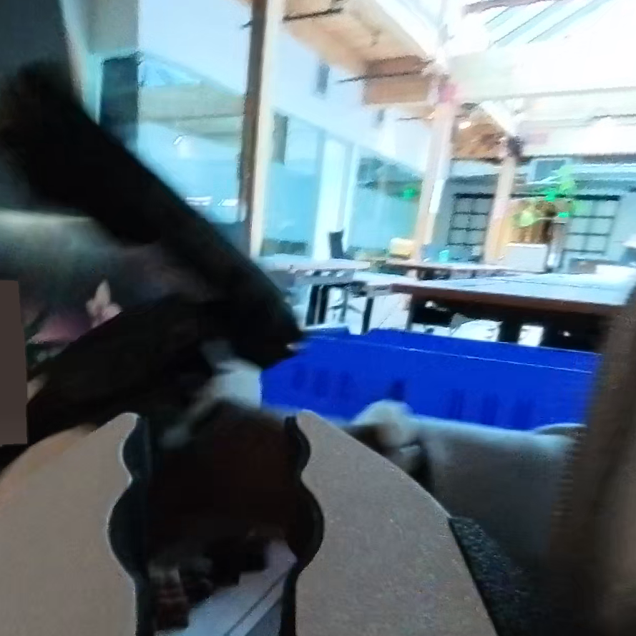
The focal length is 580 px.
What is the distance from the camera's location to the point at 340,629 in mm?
69

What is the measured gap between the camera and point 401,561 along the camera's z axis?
82 mm

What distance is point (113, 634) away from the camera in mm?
63

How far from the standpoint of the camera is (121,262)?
0.397 metres

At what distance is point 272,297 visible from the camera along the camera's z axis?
211 mm

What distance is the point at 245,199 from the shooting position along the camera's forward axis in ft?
16.861

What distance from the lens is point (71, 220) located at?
359 millimetres
